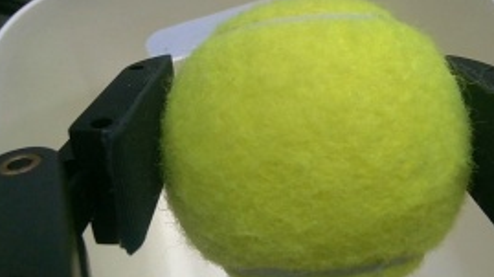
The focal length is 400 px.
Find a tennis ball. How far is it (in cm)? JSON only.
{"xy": [316, 127], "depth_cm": 7.5}
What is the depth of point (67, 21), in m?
0.164
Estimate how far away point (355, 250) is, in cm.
7.8
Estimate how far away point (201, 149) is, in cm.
8.2
